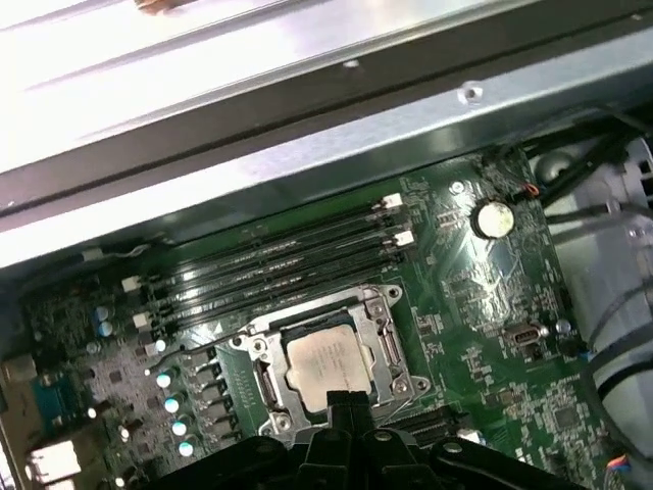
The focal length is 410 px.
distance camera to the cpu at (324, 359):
22.5 centimeters.
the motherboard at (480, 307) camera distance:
23.2 centimeters.
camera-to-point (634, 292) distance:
24.4 centimeters.
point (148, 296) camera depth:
22.2 centimeters.
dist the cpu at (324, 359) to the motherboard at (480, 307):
9.4 centimeters.
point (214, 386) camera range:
22.8 centimeters.
